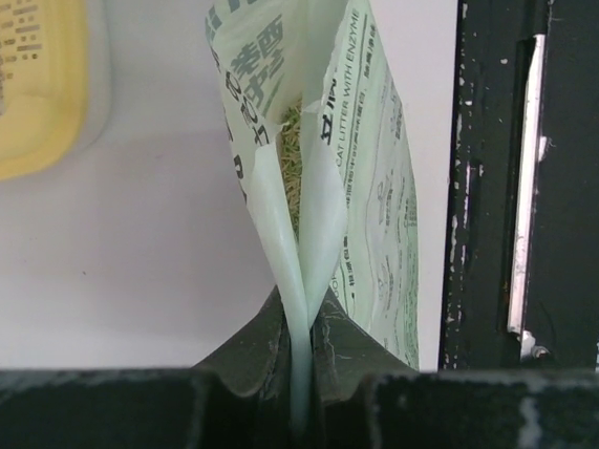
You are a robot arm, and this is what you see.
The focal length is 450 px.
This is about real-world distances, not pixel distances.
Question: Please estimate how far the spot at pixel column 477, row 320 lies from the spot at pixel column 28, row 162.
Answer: 38.0 cm.

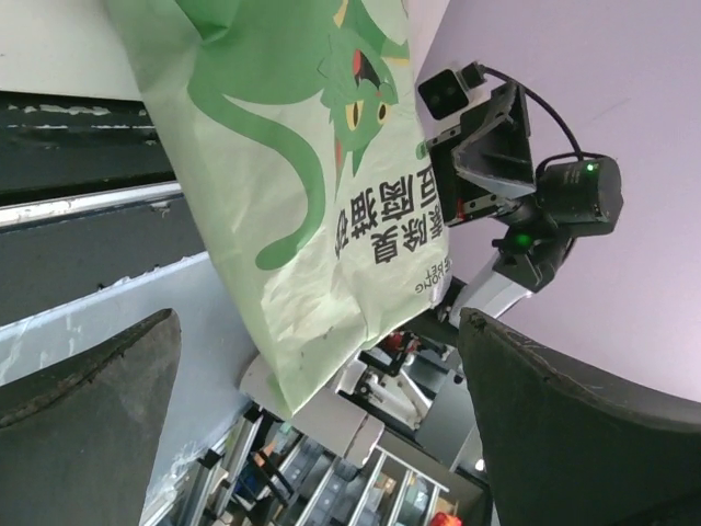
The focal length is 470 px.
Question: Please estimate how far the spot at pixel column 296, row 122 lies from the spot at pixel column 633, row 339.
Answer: 81.1 cm.

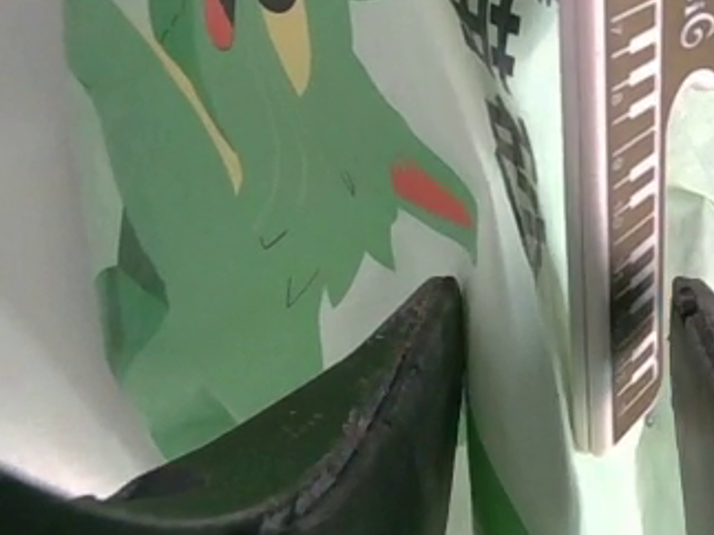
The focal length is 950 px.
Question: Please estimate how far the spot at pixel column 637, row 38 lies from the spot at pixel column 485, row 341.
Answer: 4.9 cm.

